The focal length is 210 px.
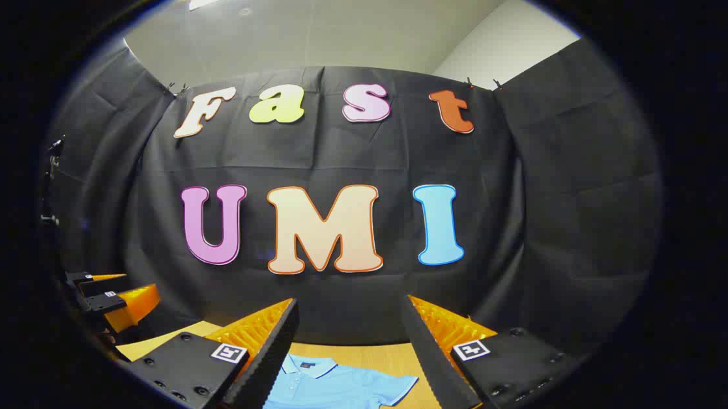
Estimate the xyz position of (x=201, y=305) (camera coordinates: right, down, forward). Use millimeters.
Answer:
(-574, 410, 487)

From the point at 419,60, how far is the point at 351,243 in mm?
2178

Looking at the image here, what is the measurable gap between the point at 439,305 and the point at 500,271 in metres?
0.314

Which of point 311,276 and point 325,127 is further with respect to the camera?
point 325,127

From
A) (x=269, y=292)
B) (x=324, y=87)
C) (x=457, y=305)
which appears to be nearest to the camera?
(x=269, y=292)

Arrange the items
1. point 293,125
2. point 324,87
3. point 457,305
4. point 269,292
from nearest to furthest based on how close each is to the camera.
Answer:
point 269,292, point 457,305, point 293,125, point 324,87

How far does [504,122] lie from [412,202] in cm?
89.1

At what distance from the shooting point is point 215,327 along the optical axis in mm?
493

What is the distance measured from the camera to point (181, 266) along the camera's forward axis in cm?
46.6

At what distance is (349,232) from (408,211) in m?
0.207

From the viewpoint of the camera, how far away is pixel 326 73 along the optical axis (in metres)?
0.837

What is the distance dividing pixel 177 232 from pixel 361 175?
68.5 centimetres

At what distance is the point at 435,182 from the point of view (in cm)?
72.4

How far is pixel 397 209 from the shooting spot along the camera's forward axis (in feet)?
2.191

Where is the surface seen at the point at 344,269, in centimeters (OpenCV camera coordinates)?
(-5.6, 21.8, 58.4)

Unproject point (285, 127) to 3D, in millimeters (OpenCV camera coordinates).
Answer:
(-291, -333, 699)

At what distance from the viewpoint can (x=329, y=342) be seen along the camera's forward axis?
551 mm

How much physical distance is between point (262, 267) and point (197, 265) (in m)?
0.240

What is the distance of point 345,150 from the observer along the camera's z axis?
28.41 inches

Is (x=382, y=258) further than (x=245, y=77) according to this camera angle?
No

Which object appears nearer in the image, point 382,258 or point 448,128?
point 382,258

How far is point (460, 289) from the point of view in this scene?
0.624m

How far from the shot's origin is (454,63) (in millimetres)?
1424
